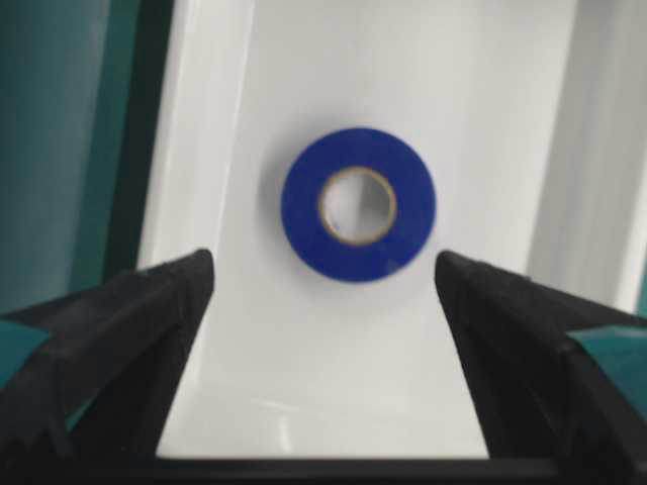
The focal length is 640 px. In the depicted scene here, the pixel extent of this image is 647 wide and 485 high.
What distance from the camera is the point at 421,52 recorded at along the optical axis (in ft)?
1.035

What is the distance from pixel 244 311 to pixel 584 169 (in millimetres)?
182

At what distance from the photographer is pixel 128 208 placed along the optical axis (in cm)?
33.7

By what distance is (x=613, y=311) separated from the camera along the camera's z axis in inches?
4.41

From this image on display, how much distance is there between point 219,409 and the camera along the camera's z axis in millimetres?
330

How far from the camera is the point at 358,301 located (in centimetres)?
32.7

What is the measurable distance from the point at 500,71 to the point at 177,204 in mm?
169

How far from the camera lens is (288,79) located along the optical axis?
32.4cm

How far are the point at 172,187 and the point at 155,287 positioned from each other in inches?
6.92

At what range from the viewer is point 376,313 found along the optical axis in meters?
0.326

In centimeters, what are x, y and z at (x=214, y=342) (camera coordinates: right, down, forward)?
(-5.2, 5.5, 33.7)

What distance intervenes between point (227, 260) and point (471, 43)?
162 mm

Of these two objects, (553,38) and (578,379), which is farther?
(553,38)

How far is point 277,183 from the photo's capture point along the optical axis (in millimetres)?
328

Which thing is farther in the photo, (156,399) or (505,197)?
(505,197)

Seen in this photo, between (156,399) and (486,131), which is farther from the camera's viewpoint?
(486,131)

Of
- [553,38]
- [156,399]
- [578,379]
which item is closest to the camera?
[578,379]

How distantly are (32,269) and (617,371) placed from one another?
0.991 ft

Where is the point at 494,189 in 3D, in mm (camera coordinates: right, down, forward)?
(89, -24, 316)

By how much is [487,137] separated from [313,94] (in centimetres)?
8.9

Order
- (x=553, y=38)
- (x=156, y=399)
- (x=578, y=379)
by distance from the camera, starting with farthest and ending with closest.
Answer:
(x=553, y=38)
(x=156, y=399)
(x=578, y=379)

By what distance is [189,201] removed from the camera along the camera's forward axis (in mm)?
314

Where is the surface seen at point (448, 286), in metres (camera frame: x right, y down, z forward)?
(0.032, 0.012, 0.156)
